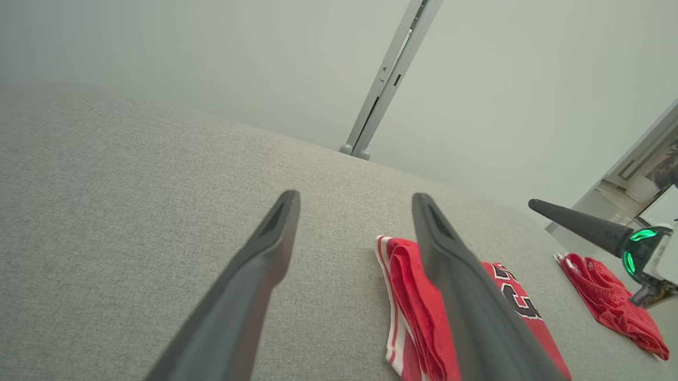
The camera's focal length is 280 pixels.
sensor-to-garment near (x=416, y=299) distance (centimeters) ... 27
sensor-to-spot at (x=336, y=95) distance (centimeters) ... 83
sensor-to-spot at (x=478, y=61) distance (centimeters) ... 81
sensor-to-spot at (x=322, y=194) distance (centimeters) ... 40
